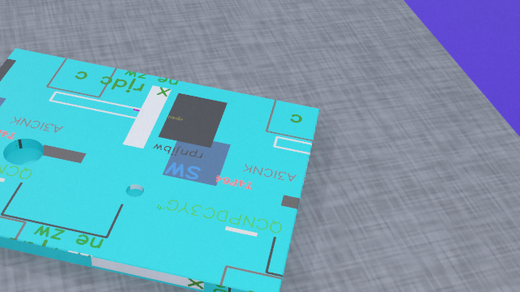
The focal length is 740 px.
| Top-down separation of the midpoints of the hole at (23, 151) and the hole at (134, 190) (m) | 0.07 |
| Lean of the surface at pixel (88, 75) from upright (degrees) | 90 |
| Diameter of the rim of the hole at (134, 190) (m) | 0.01 |
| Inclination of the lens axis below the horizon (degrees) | 42 |
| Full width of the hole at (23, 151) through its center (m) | 0.02 |
